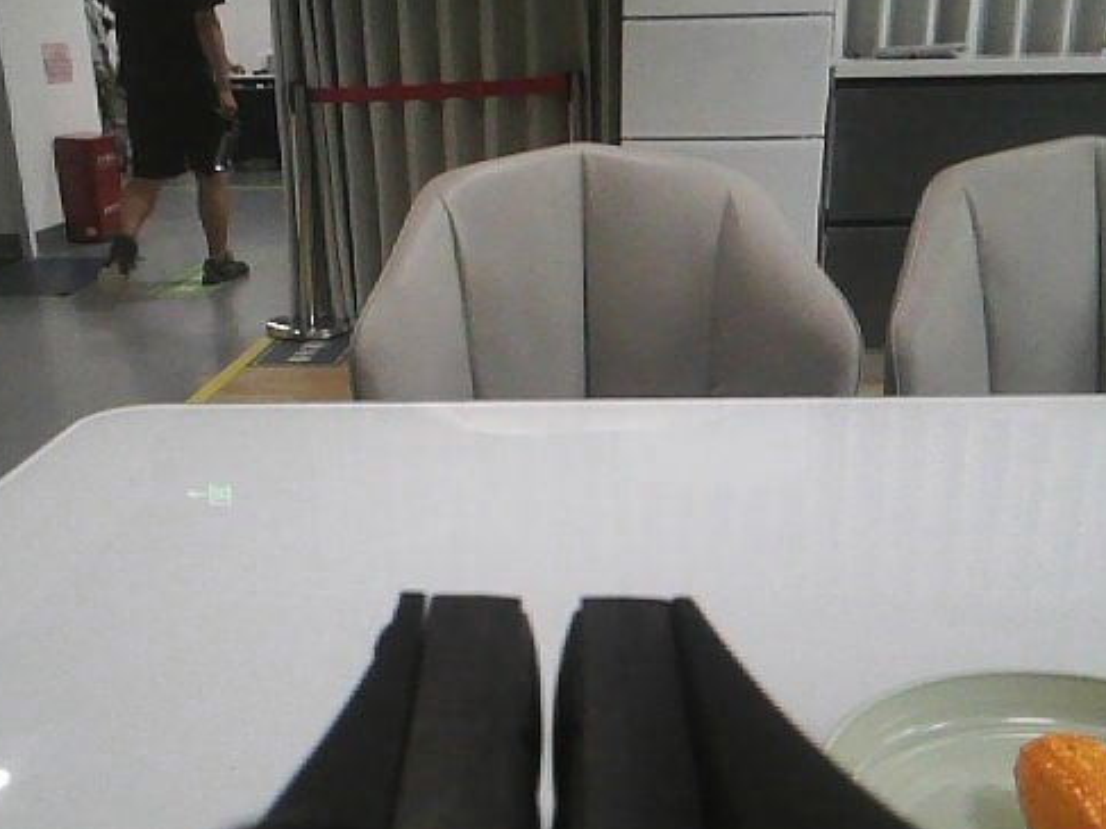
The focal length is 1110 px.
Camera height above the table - 270 mm
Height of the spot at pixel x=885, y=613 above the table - 0 mm
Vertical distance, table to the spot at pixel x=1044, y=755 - 41 mm
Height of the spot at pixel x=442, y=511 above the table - 0 mm
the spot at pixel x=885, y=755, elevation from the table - 19 mm
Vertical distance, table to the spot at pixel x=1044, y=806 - 35 mm
